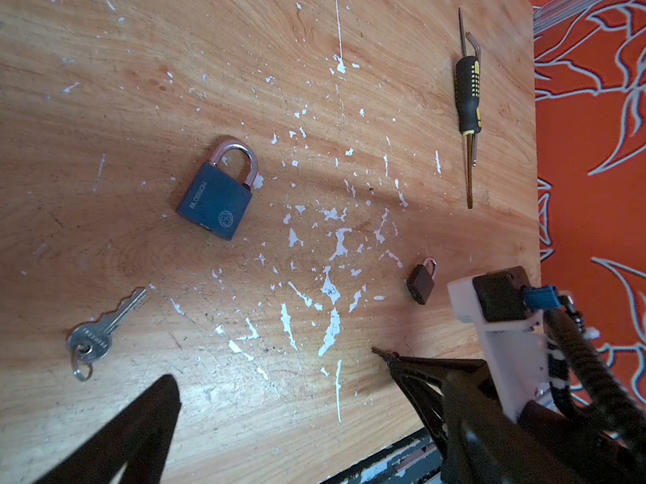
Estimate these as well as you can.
lateral/vertical alignment correction for the larger blue-grey padlock near <214, 202>
Give it in cm. 5.8 cm left; 2.6 cm up
The brown padlock near <422, 281> closer than 10 cm to the fingertips? True or false? false
What distance along the pointing axis separates the jaws from the larger blue-grey padlock near <214, 202> (cm)? about 10.2 cm
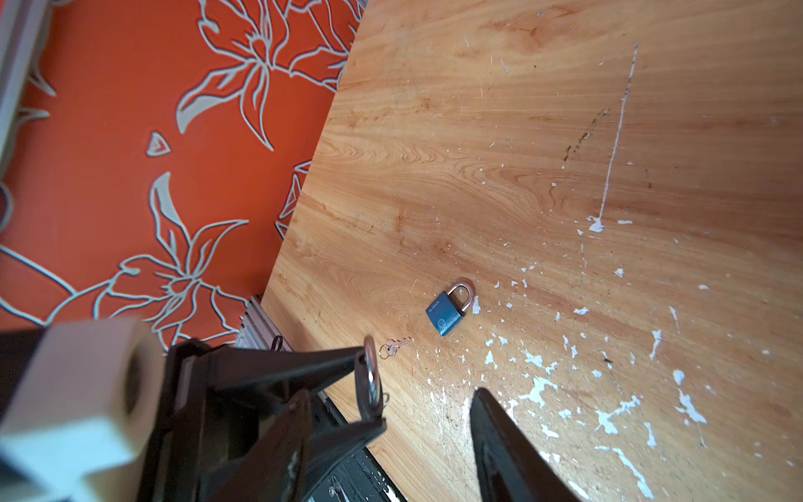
The blue padlock near <448, 314> closer than 20 cm to the fingertips? True or false? false
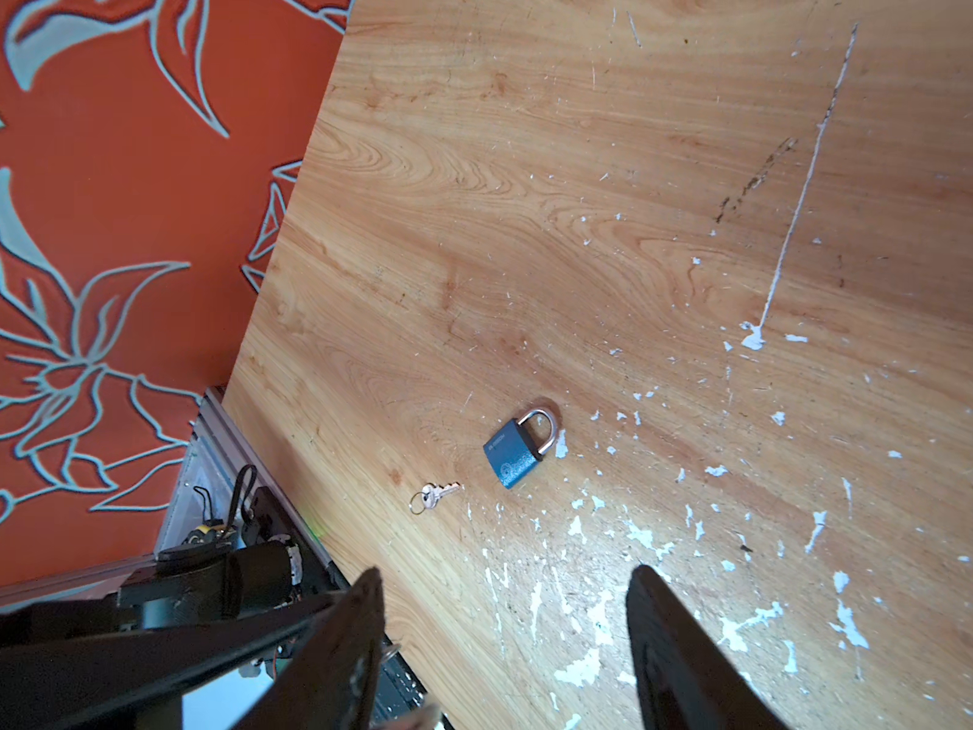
The loose key near <435, 493> closer than 20 cm to the fingertips? True or false? false
